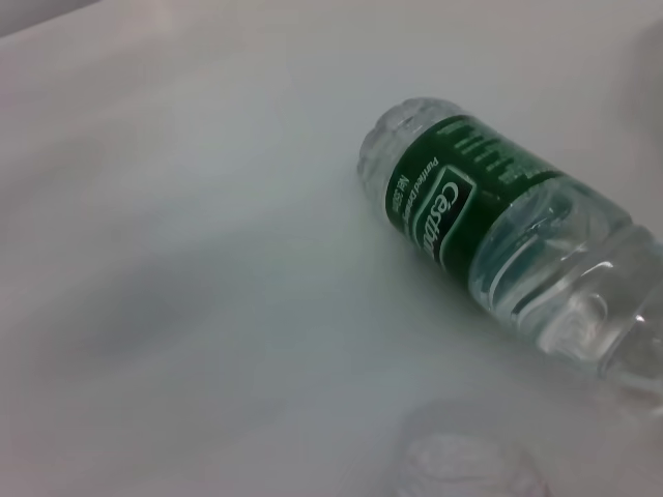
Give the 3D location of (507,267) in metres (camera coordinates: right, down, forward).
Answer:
(0.061, 0.007, 0.229)

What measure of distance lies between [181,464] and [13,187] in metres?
0.239

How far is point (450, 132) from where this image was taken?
0.261m

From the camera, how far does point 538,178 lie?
236 mm

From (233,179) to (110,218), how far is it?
0.243 ft

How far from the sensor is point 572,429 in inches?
9.26

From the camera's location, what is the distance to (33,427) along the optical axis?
0.282 meters

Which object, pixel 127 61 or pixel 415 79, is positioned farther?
pixel 127 61

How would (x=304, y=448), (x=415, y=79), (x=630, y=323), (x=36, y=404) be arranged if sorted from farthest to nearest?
(x=415, y=79), (x=36, y=404), (x=304, y=448), (x=630, y=323)

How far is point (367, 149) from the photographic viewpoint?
11.28 inches

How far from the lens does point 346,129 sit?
374 mm

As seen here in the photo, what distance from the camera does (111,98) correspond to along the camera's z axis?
0.448 meters

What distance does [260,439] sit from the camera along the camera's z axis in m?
0.257

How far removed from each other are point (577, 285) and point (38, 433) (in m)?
0.234

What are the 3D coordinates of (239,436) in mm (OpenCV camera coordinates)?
(-41, 77, 260)

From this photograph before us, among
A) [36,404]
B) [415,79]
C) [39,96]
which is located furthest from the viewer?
[39,96]

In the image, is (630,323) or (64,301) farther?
(64,301)

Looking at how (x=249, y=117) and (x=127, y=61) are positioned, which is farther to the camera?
(x=127, y=61)

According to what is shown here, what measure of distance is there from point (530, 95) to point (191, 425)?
0.836 ft

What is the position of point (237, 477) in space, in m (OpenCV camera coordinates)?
(-0.040, 0.090, 0.248)

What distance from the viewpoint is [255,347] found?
0.940ft

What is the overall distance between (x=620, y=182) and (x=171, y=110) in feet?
0.924

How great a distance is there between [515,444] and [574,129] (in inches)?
7.08
